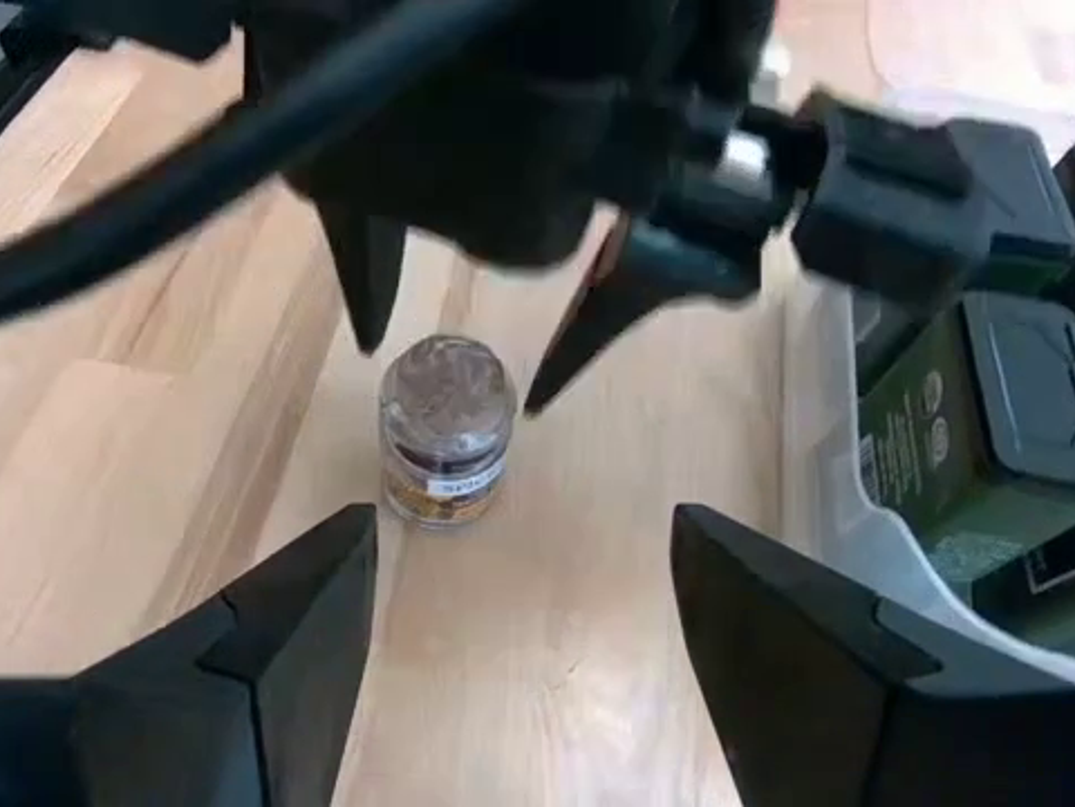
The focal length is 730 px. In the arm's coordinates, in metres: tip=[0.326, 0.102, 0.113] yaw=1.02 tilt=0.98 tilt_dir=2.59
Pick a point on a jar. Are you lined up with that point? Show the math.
Jar: at (449, 395)
Where the gripper would land if it went straight down: (493, 712)
Error right in the image ≈ -0.012 m
Error up in the image ≈ 0.071 m
Image right, in the arm's axes = (cos(yaw), sin(yaw)) = (cos(1.02), sin(1.02)) = (0.523, 0.852)
Image up, in the arm's axes = (-sin(yaw), cos(yaw)) = (-0.852, 0.523)
Move = error right · image right + error up · image up = -0.012 · (0.523, 0.852) + 0.071 · (-0.852, 0.523) = (-0.067, 0.027) m
Target = tip + move = (0.326, 0.102) + (-0.067, 0.027) = (0.259, 0.129) m
Distance to move = √((-0.067)² + 0.027²) = 0.072 m
Lined up (within 0.02 m)? 0.072 ≥ 0.02, so no
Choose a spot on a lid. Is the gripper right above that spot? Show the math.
Lid: at (1051, 424)
Where the gripper would land if it went straight down: (493, 712)
Error right in the image ≈ 0.127 m
Error up in the image ≈ 0.044 m
Image right, in the arm's axes = (cos(yaw), sin(yaw)) = (cos(1.02), sin(1.02)) = (0.523, 0.852)
Image up, in the arm's axes = (-sin(yaw), cos(yaw)) = (-0.852, 0.523)
Move = error right · image right + error up · image up = 0.127 · (0.523, 0.852) + 0.044 · (-0.852, 0.523) = (0.029, 0.131) m
Target = tip + move = (0.326, 0.102) + (0.029, 0.131) = (0.355, 0.233) m
Distance to move = √(0.029² + 0.131²) = 0.134 m
Lined up (within 0.02 m)? 0.134 ≥ 0.02, so no
